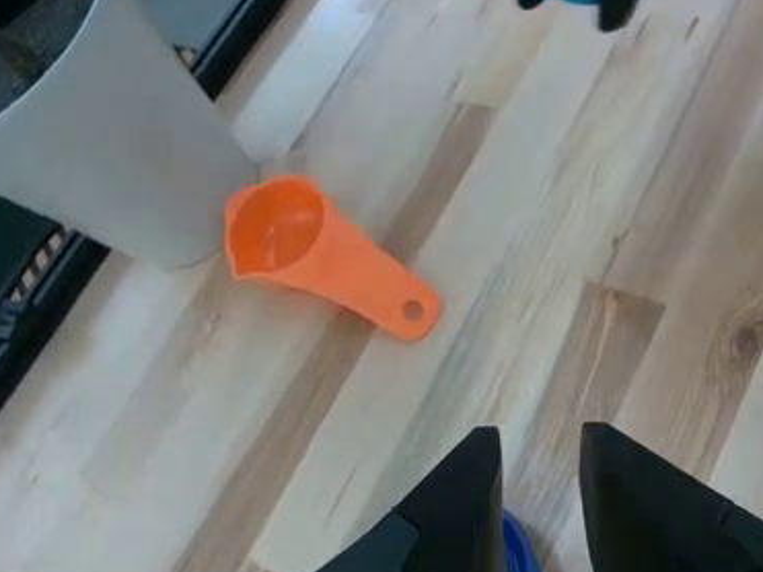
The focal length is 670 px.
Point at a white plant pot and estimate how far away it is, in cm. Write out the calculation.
Pixel: (112, 153)
Edge pixels: (39, 210), (134, 0)
Span in the image = √((134 − 39)² + (210 − 0)²) = 230 px
True span ≈ 11.6 cm
Depth = focal length × true span / span in the image = 670 × 11.6 / 230 = 33.8 cm
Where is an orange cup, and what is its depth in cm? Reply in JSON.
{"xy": [295, 245], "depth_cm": 37.7}
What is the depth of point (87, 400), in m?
0.40
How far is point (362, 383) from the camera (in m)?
0.33
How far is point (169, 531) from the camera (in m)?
0.34
